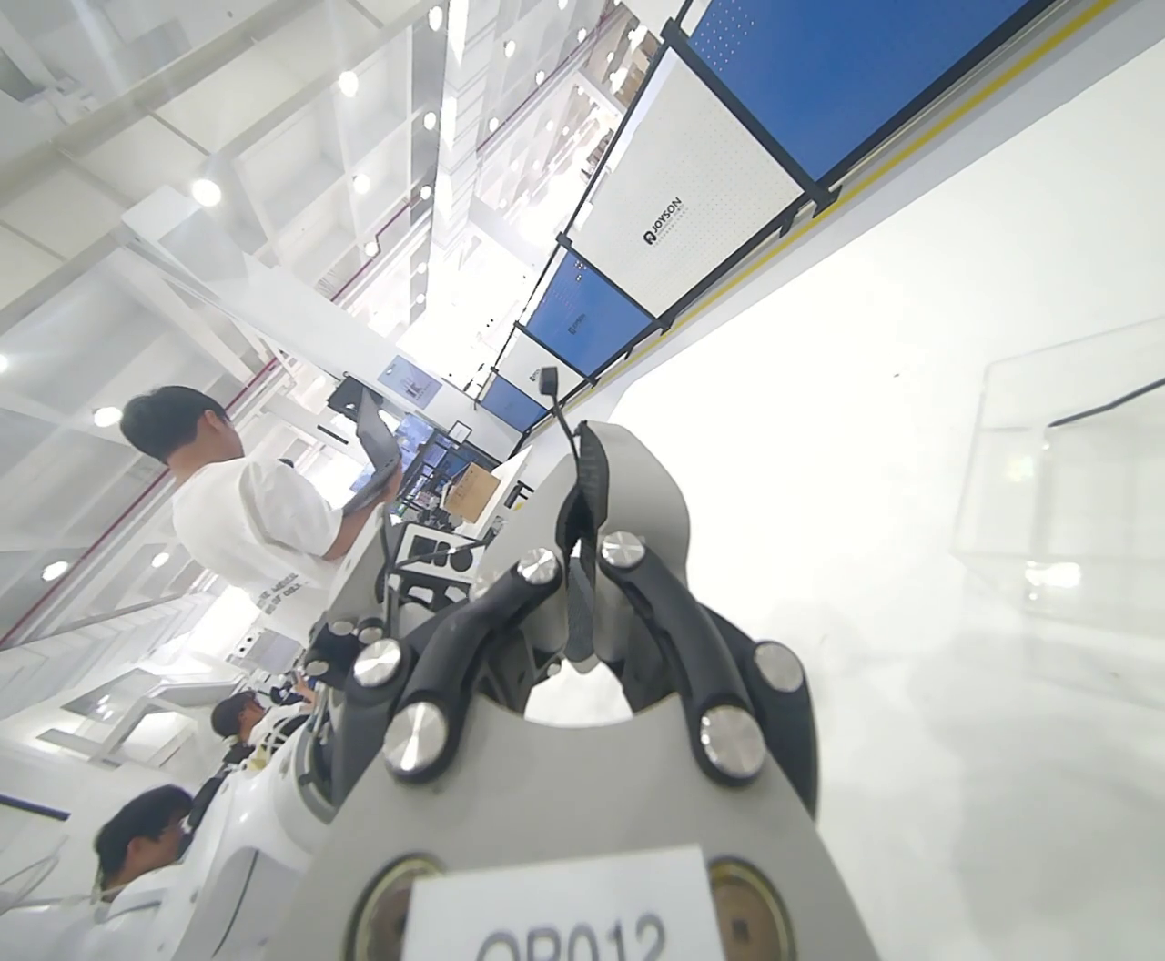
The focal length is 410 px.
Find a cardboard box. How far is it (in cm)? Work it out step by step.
Location: (475, 489)
Edge pixels: (458, 515), (485, 471)
Size in the image = √((485 - 458)² + (515 - 471)²) = 52 px
Actual size ≈ 22.4 cm
Distance = focal length · actual size / size in the image = 410 · 22.4 / 52 = 176.6 cm
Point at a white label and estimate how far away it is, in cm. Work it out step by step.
Location: (644, 905)
Edge pixels: (410, 903), (712, 903)
Size in the image = 712 - 410 = 302 px
Actual size ≈ 3.4 cm
Distance = focal length · actual size / size in the image = 410 · 3.4 / 302 = 4.6 cm
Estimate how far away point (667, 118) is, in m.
2.05
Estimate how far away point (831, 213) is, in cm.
193.0
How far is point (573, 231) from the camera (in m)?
2.89
